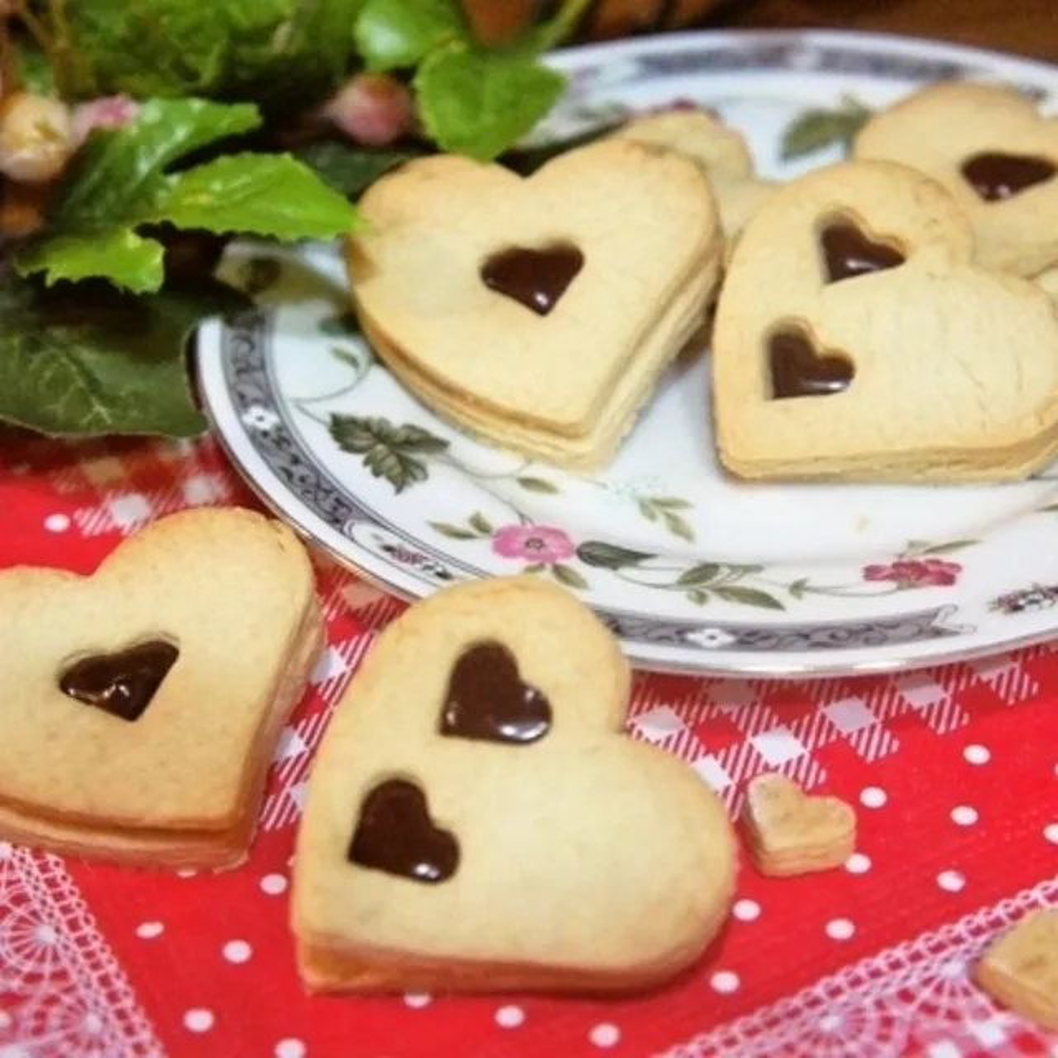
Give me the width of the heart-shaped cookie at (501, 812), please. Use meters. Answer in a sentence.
The heart-shaped cookie at (501, 812) has a width of 0.056 meters.

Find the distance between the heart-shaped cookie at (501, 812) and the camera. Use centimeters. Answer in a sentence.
The heart-shaped cookie at (501, 812) is at a depth of 34.1 centimeters.

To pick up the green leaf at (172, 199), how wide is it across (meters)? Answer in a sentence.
The span of the green leaf at (172, 199) from edge to edge is 0.029 meters.

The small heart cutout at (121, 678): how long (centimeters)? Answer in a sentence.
The length of the small heart cutout at (121, 678) is about 1.6 centimeters.

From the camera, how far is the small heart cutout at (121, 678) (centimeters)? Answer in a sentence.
The range from the camera to the small heart cutout at (121, 678) is 36.4 centimeters.

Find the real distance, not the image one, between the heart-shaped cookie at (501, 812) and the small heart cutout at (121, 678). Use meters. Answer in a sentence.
The distance of the heart-shaped cookie at (501, 812) from the small heart cutout at (121, 678) is about 0.059 meters.

